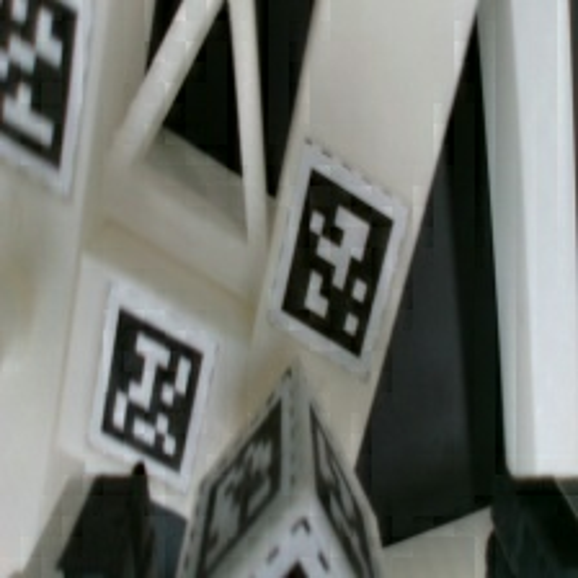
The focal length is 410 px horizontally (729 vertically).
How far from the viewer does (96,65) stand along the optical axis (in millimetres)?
84

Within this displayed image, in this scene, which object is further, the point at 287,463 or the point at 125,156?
the point at 125,156

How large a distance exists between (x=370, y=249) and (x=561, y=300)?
126 mm

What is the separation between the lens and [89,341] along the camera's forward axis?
94mm

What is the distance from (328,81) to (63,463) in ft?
0.277

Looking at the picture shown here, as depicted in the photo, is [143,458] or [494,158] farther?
[494,158]

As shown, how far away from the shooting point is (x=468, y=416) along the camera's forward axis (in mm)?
210

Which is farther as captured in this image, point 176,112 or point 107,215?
point 176,112

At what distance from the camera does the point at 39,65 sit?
83 millimetres

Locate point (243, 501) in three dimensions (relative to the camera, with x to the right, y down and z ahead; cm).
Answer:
(-0.9, 2.2, 7.4)

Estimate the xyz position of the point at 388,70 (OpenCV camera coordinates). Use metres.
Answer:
(0.020, -0.025, 0.085)

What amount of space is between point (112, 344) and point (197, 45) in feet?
0.147

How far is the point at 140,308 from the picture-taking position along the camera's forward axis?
0.304 ft

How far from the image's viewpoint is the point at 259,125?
0.096 m

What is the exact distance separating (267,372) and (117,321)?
0.035 metres

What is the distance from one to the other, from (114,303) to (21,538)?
0.142ft

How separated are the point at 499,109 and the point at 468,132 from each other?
1.8cm

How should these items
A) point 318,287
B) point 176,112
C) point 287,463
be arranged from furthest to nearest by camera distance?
point 176,112 → point 318,287 → point 287,463

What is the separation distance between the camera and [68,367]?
3.71 inches

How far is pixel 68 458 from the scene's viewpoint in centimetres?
10.5

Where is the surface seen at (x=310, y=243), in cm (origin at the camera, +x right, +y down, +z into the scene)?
(0.4, -0.5, 9.1)

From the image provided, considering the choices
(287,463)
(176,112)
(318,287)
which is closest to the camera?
(287,463)

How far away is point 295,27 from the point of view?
6.92 inches
